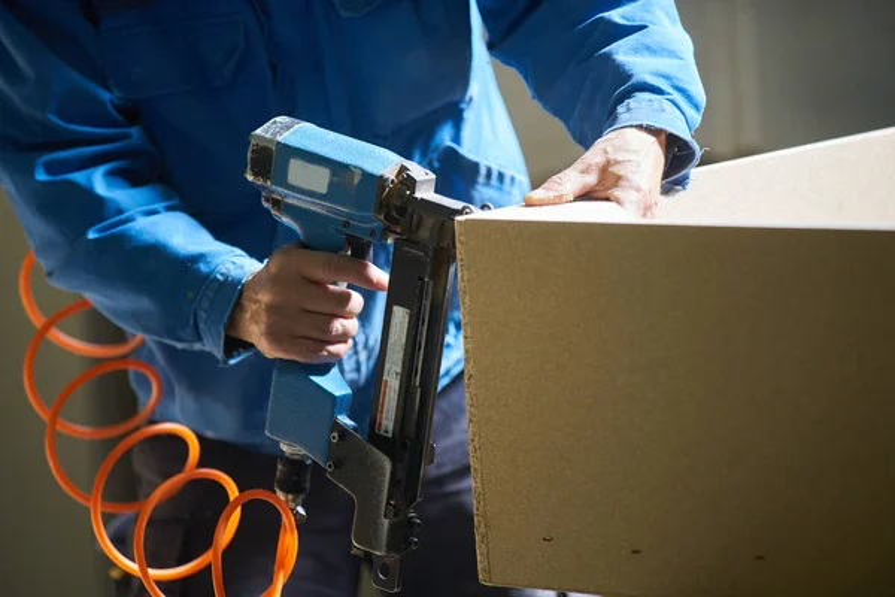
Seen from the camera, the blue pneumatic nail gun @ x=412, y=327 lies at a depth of one hundred twenty-five centimetres.
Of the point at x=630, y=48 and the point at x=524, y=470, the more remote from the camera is the point at x=630, y=48.
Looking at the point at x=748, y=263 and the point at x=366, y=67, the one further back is the point at x=366, y=67.
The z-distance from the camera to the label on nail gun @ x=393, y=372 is one hundred twenty-seven centimetres.
